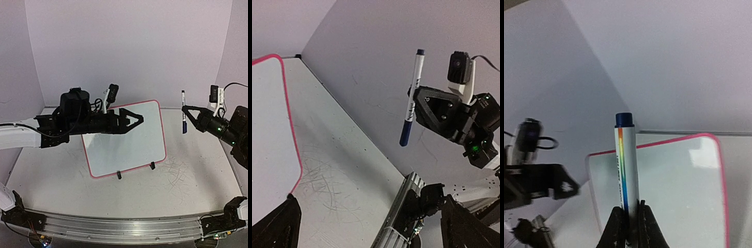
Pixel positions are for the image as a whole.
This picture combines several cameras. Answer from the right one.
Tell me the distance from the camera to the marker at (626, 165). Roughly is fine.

about 9 centimeters

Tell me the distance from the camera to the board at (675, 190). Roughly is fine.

about 29 centimeters

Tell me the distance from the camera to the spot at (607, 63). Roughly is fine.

about 84 centimeters

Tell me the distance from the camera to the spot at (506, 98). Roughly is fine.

about 67 centimeters

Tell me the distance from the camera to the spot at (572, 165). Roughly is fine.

about 86 centimeters

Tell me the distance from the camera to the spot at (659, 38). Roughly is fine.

about 56 centimeters

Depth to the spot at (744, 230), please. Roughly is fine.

about 28 centimeters

